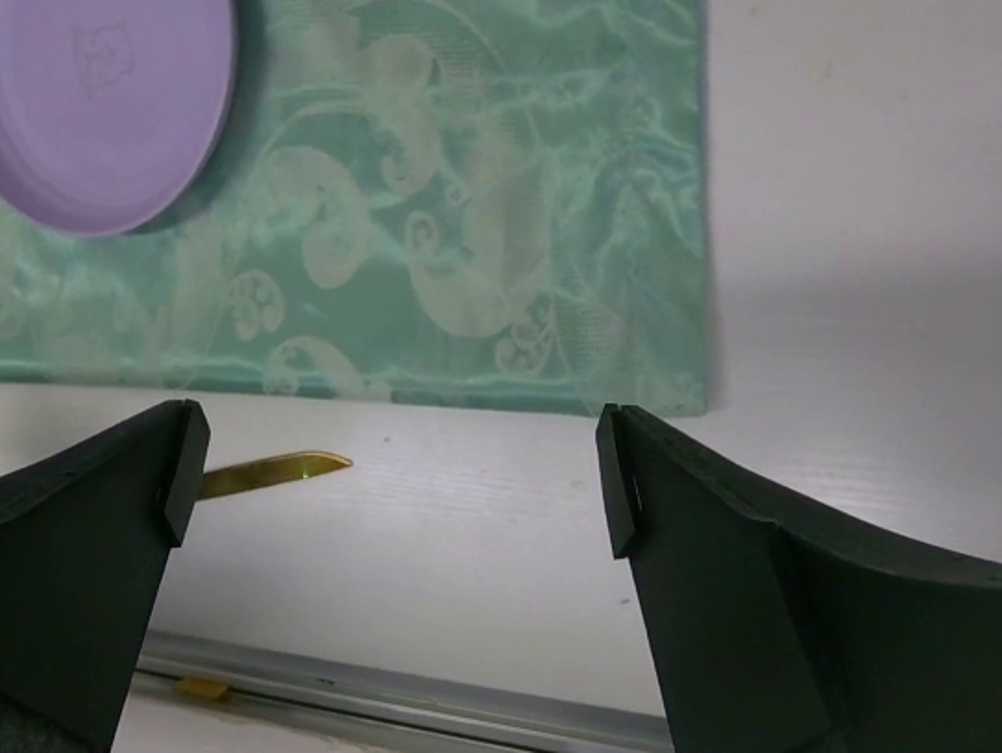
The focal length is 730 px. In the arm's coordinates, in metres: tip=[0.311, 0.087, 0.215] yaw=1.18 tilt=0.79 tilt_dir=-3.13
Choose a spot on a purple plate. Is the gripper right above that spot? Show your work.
Purple plate: at (84, 6)
Where the gripper would land: (572, 304)
Gap right in the picture ≈ -0.265 m
Gap up in the picture ≈ 0.152 m
Picture right, in the arm's axes = (cos(yaw), sin(yaw)) = (cos(1.18), sin(1.18)) = (0.381, 0.925)
Picture up, in the arm's axes = (-sin(yaw), cos(yaw)) = (-0.925, 0.381)
Move = gap right × picture right + gap up × picture up = -0.265 × (0.381, 0.925) + 0.152 × (-0.925, 0.381) = (-0.242, -0.187) m
Target = tip + move = (0.311, 0.087) + (-0.242, -0.187) = (0.069, -0.100) m
Distance to move = √((-0.242)² + (-0.187)²) = 0.306 m
Lined up (within 0.02 m)? 0.306 ≥ 0.02, so no
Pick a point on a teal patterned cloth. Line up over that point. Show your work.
Teal patterned cloth: at (444, 206)
Where the gripper would land: (572, 304)
Gap right in the picture ≈ -0.061 m
Gap up in the picture ≈ 0.044 m
Picture right, in the arm's axes = (cos(yaw), sin(yaw)) = (cos(1.18), sin(1.18)) = (0.381, 0.925)
Picture up, in the arm's axes = (-sin(yaw), cos(yaw)) = (-0.925, 0.381)
Move = gap right × picture right + gap up × picture up = -0.061 × (0.381, 0.925) + 0.044 × (-0.925, 0.381) = (-0.064, -0.040) m
Target = tip + move = (0.311, 0.087) + (-0.064, -0.040) = (0.247, 0.047) m
Distance to move = √((-0.064)² + (-0.040)²) = 0.075 m
Lined up before moving (within 0.02 m)? 0.075 ≥ 0.02, so no
